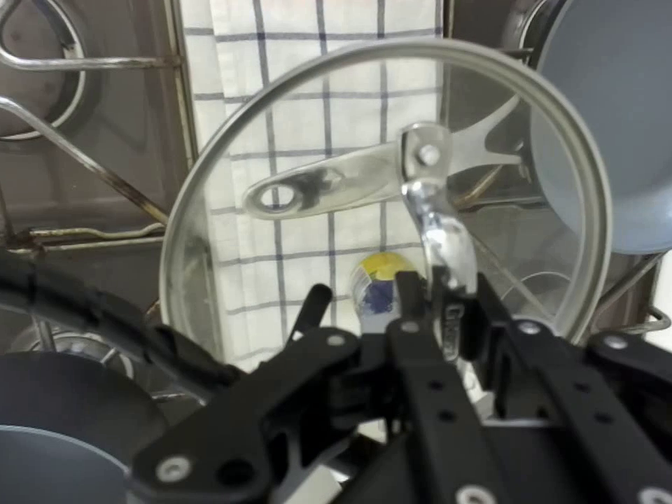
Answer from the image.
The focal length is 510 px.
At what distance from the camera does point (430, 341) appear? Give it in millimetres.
120 millimetres
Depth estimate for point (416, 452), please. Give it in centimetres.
8.2 centimetres
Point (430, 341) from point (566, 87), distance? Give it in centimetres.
27.5 centimetres
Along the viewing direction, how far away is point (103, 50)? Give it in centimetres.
31.3 centimetres
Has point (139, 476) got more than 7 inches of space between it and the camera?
no
